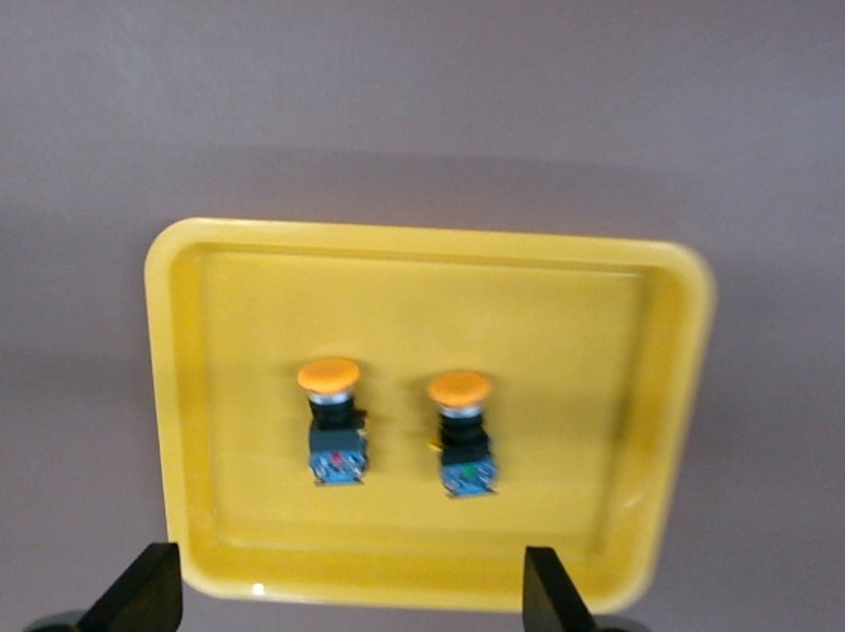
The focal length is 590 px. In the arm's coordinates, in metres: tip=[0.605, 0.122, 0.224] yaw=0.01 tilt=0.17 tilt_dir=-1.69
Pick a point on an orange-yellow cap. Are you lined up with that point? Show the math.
Orange-yellow cap: at (326, 375)
Going straight down, the gripper lands at: (385, 343)
Gap right in the picture ~ -0.037 m
Gap up in the picture ~ -0.015 m
Picture right, in the arm's axes = (cos(yaw), sin(yaw)) = (cos(0.01), sin(0.01)) = (1.000, 0.010)
Picture up, in the arm's axes = (-sin(yaw), cos(yaw)) = (-0.010, 1.000)
Move = gap right * picture right + gap up * picture up = -0.037 * (1.000, 0.010) + (-0.015) * (-0.010, 1.000) = (-0.037, -0.015) m
Goal = tip + move = (0.605, 0.122) + (-0.037, -0.015) = (0.568, 0.107) m
Distance to move = sqrt((-0.037)**2 + (-0.015)**2) = 0.040 m
Lined up (within 0.02 m)? 0.040 >= 0.02, so no
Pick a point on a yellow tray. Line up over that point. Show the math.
Yellow tray: at (586, 330)
Going straight down, the gripper lands at: (385, 343)
Gap right in the picture ~ 0.130 m
Gap up in the picture ~ 0.008 m
Picture right, in the arm's axes = (cos(yaw), sin(yaw)) = (cos(0.01), sin(0.01)) = (1.000, 0.010)
Picture up, in the arm's axes = (-sin(yaw), cos(yaw)) = (-0.010, 1.000)
Move = gap right * picture right + gap up * picture up = 0.130 * (1.000, 0.010) + 0.008 * (-0.010, 1.000) = (0.130, 0.009) m
Goal = tip + move = (0.605, 0.122) + (0.130, 0.009) = (0.735, 0.131) m
Distance to move = sqrt(0.130**2 + 0.009**2) = 0.130 m
Lined up before the move (within 0.02 m)? 0.130 >= 0.02, so no
